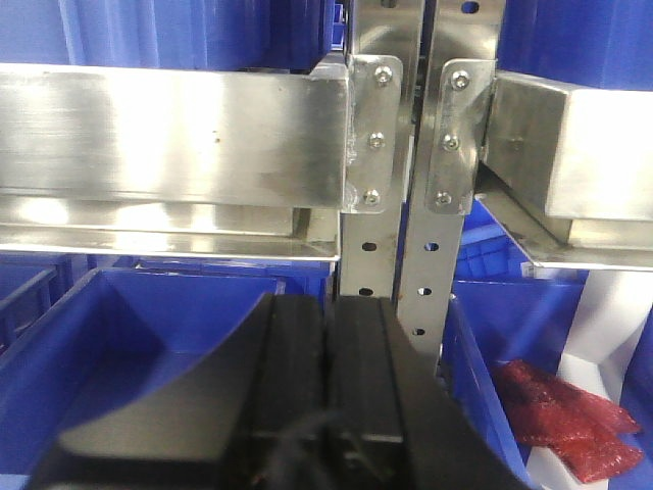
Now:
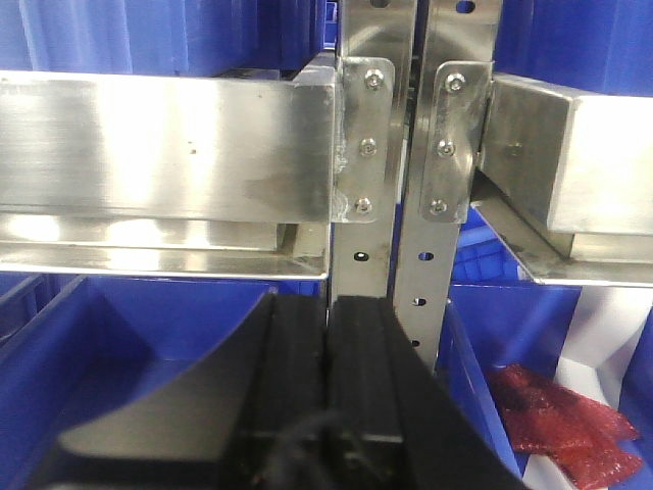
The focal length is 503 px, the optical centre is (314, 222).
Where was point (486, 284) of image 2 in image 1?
[489, 280]
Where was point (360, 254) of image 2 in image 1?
[368, 244]
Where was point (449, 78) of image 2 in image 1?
[454, 75]
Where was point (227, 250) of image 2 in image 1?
[244, 235]
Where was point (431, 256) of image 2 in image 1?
[436, 247]
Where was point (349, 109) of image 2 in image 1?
[359, 104]
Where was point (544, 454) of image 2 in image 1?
[546, 446]
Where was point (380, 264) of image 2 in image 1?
[387, 254]
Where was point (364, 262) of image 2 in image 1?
[372, 252]
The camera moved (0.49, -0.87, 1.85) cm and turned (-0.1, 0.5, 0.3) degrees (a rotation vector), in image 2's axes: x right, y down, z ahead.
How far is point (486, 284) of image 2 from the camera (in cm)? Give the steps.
Match in image 1: (489, 280)
Lens distortion: small
Without the rotation = (489, 280) rotated by (0.1, -0.5, -0.3) degrees = (484, 278)
Shift in y = 278 - 284 = -6 px, too small to triangulate
Depth by eye ≈ 95.0 cm
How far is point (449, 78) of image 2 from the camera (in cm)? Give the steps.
Match in image 1: (454, 75)
Lens distortion: small
Without the rotation = (454, 75) rotated by (0.1, -0.5, -0.3) degrees = (449, 74)
Shift in y = 74 - 78 = -4 px, too small to triangulate
Depth by eye ≈ 35.1 cm
